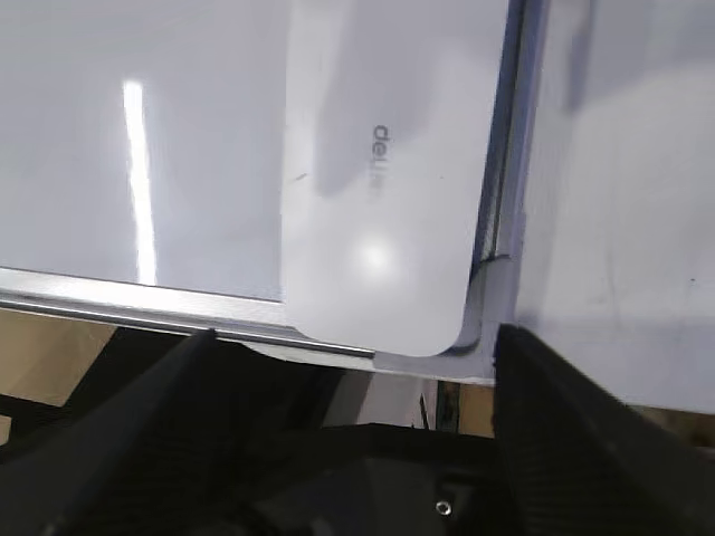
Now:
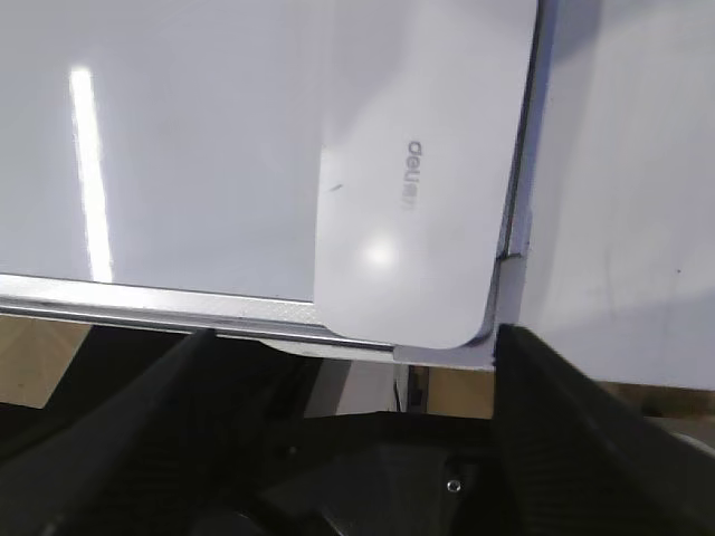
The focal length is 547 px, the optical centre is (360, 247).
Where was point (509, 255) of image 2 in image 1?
[497, 256]
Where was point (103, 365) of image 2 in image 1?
[120, 369]
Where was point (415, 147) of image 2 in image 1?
[380, 132]
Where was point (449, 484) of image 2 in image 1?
[439, 505]
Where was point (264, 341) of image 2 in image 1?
[247, 343]
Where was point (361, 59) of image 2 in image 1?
[324, 40]
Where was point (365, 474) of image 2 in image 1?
[354, 490]
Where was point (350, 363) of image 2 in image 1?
[371, 376]
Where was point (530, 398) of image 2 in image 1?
on the gripper
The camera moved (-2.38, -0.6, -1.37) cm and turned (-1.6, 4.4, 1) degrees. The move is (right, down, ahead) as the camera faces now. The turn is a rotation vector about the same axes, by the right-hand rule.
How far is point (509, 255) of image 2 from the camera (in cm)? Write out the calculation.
Match in image 1: (497, 256)
Lens distortion: small
With the camera's turn undone = (497, 256) rotated by (1.6, -4.4, -1) degrees = (453, 239)
Disparity in x = 453 − 509 = -56 px
Pixels from centre = 453 − 360 = 93 px
Depth = (focal length × move right − pixels from centre × move ahead) / disparity = (547 × (-2.38) − 93 × (-1.37)) / (-56) = (-1301.86 − (-127.41)) / (-56) = -1174.45 / (-56) = 21.0 cm
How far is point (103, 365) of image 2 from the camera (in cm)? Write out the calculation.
Match in image 1: (120, 369)
Lens distortion: small
With the camera's turn undone = (120, 369) rotated by (1.6, -4.4, -1) degrees = (72, 362)
Disparity in x = 72 − 103 = -31 px
Pixels from centre = 72 − 360 = -288 px
Depth = (focal length × move right − pixels from centre × move ahead) / disparity = (547 × (-2.38) − (-288) × (-1.37)) / (-31) = (-1301.86 − 394.56) / (-31) = -1696.42 / (-31) = 54.7 cm
